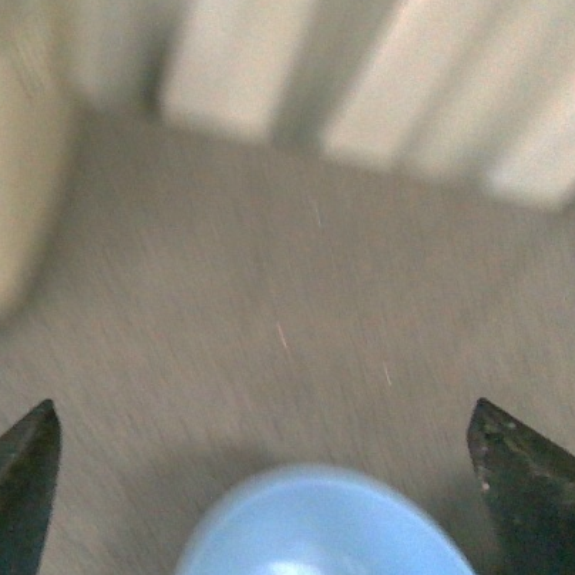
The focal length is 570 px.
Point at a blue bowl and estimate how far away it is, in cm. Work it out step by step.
Position in the image: (310, 548)
Edge pixels: (187, 550), (457, 550)
Apparent size = 457 − 187 = 270 px
True size ≈ 10.8 cm
Distance from the camera = focal length × true size / apparent size = 570 × 10.8 / 270 = 22.8 cm
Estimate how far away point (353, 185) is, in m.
0.46
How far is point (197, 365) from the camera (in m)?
0.31
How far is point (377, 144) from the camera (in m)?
0.51
